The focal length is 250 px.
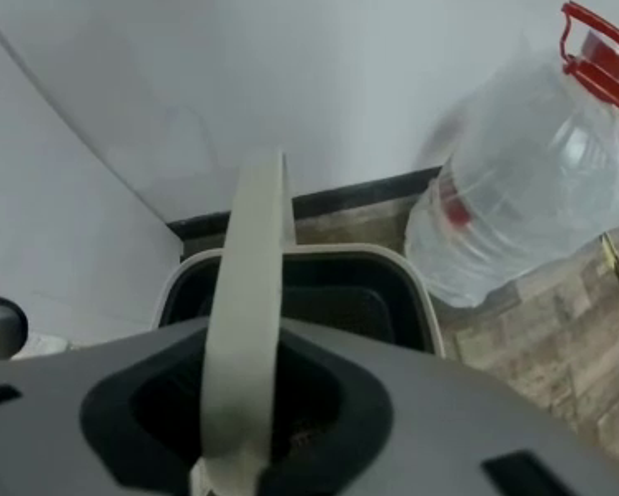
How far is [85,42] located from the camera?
0.14m

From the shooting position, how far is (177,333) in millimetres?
89

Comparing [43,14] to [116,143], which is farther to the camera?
[116,143]

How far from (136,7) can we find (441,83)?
0.45 m

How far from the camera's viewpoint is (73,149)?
0.774 feet

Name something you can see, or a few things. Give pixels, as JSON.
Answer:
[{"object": "handle", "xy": [248, 268]}, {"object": "bin", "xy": [375, 295]}]

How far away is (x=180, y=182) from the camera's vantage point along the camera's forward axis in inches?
16.40

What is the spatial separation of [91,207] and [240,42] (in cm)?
32.4

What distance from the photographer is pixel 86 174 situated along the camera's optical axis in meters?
0.27

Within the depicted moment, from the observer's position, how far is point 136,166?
13.47 inches

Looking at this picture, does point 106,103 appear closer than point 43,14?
No

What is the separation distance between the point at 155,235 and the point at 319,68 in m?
0.46

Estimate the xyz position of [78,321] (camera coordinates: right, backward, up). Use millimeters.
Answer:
(-295, -246, -117)

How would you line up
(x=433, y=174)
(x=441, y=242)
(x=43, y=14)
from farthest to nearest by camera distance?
(x=433, y=174) → (x=441, y=242) → (x=43, y=14)

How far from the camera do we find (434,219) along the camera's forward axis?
0.47 meters

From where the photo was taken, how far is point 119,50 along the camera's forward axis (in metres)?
0.17

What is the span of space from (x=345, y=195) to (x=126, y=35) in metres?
0.52

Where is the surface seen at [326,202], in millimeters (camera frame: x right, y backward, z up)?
(41, -594, 105)
